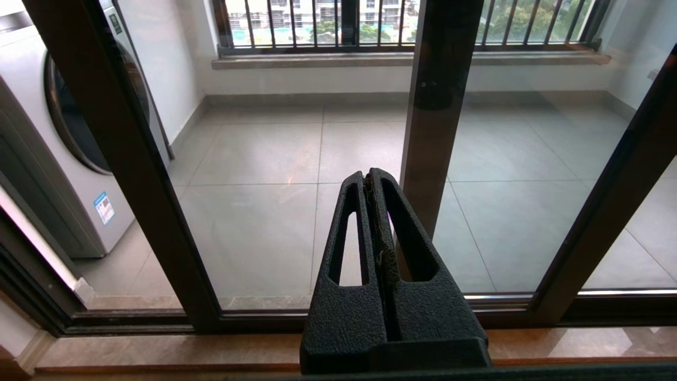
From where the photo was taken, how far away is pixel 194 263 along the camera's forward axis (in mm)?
708

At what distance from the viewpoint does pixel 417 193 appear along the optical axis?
60.9cm

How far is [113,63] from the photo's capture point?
456 mm
